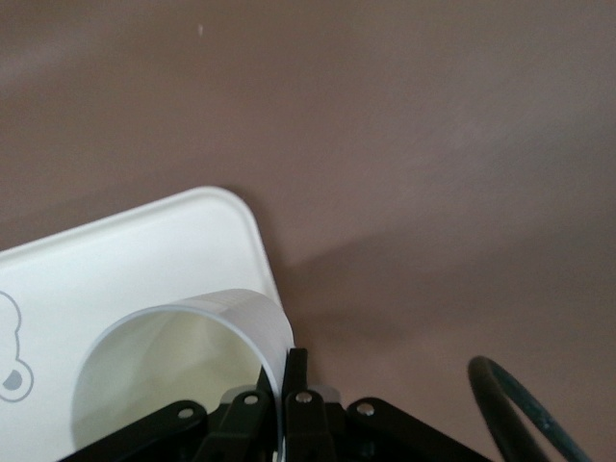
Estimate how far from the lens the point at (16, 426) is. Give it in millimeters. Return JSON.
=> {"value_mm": 265}
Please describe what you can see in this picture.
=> My black gripper is at the rim of a white cup, with a white tray bearing a grey line drawing beside it on a plain brown surface, and a dark curved cable at the lower right.
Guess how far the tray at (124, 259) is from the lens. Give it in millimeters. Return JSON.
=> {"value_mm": 253}
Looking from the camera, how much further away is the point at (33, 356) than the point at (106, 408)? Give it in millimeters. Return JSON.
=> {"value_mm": 111}
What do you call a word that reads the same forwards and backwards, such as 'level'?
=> A word like that is called a palindrome.
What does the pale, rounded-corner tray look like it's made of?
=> It looks like it's made of smooth plastic.
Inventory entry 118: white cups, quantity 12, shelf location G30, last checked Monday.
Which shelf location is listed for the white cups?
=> G30
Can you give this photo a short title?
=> White cup at the gripper
